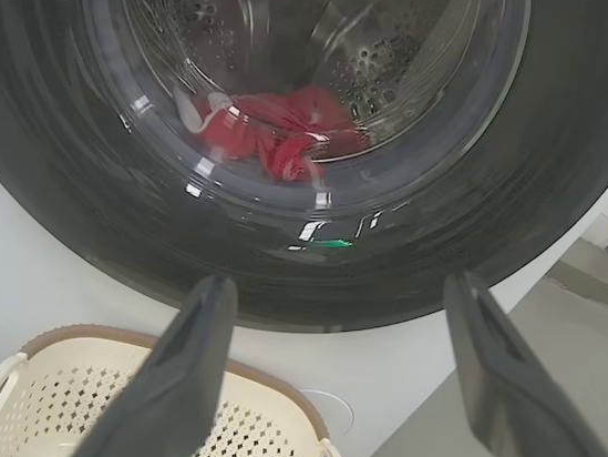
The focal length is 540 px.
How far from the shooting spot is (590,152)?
15.11 inches

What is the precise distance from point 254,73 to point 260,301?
0.657 feet

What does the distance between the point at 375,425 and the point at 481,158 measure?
1.216ft

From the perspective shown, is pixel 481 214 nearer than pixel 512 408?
No

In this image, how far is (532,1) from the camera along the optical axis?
1.181 ft

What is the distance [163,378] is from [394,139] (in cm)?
42.4

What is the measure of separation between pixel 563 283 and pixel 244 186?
4.512 feet

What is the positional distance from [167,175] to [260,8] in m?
0.158

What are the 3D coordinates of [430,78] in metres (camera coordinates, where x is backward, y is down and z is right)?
(-0.452, -0.125, 0.107)

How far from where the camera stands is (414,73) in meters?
0.456

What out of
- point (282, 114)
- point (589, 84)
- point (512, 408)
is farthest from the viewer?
point (282, 114)

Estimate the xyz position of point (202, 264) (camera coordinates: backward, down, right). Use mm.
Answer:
(-454, 32, -85)

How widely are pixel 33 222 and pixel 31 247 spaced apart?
0.094ft

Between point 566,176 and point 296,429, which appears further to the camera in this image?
point 296,429

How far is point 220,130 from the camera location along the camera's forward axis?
0.495 metres

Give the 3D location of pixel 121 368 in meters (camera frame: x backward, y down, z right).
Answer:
(-0.547, 0.143, -0.183)

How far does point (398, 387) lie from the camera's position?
1.948ft

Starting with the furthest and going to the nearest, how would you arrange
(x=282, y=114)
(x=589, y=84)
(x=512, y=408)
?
(x=282, y=114)
(x=589, y=84)
(x=512, y=408)

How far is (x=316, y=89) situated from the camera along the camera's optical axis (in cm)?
48.5

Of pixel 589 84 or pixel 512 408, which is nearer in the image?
pixel 512 408

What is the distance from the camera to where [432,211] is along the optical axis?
441 millimetres

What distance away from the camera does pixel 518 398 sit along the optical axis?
69 mm

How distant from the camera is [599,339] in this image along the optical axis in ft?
4.620
